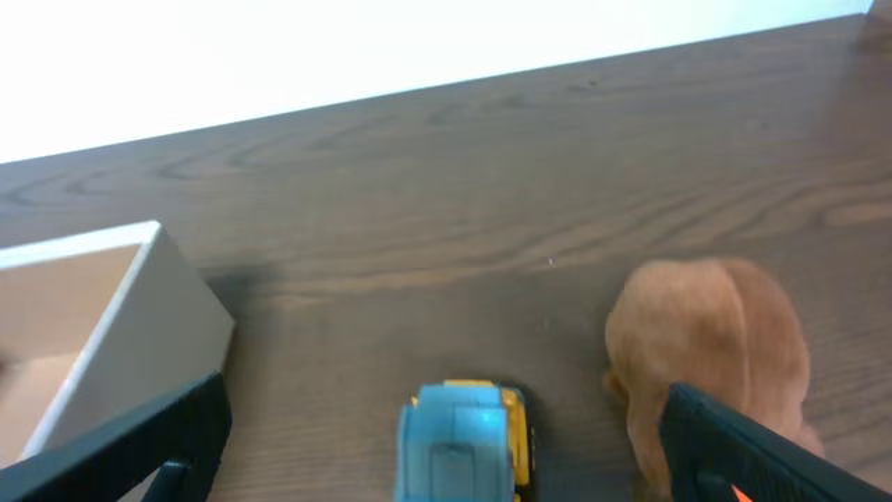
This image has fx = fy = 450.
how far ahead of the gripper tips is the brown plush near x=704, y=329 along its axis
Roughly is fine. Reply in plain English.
The forward distance from the fingertips along the gripper's axis to the brown plush near x=704, y=329 is 9cm.
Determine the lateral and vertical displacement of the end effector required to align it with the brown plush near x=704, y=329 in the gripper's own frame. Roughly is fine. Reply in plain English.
The sideways and vertical offset from the gripper's axis to the brown plush near x=704, y=329 is 11cm right and 4cm down.
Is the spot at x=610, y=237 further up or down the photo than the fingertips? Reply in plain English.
The spot at x=610, y=237 is further up in the photo.
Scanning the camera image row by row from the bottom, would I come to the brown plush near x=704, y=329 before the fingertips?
No.
